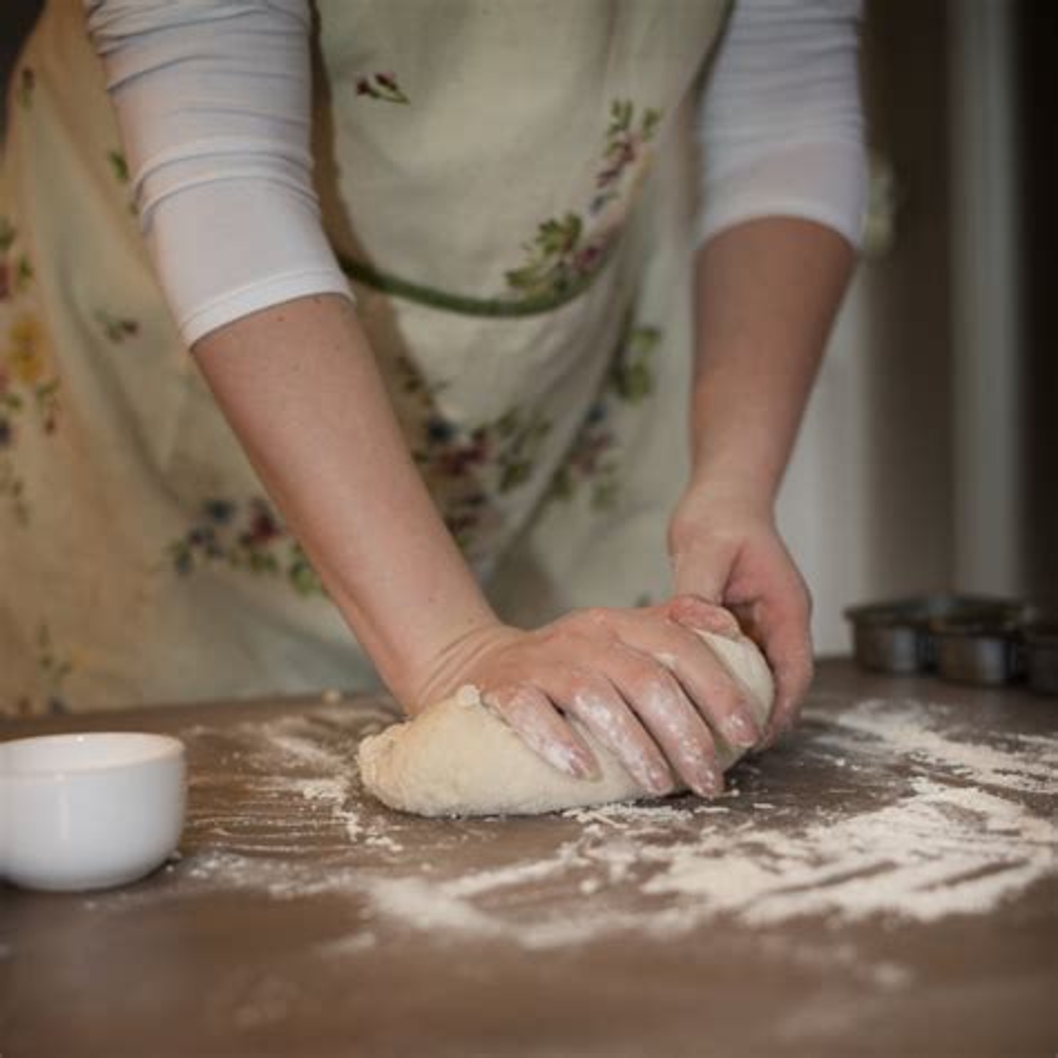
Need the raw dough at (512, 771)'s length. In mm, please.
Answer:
roughly 210 millimeters
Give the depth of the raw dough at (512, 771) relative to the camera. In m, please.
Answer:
roughly 1.040 meters
